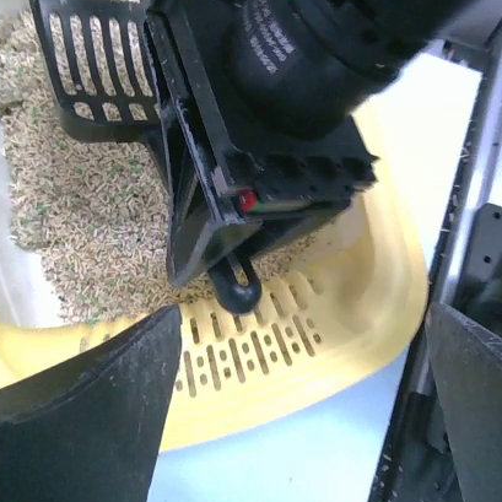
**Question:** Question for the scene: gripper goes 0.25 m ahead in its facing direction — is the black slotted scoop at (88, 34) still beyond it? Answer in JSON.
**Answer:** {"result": false}

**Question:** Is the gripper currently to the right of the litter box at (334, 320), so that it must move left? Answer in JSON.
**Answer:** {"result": false}

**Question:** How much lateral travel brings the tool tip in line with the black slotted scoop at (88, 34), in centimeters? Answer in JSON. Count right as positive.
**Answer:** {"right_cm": -11.7}

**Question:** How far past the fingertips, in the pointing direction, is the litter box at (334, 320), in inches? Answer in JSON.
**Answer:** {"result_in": 2.3}

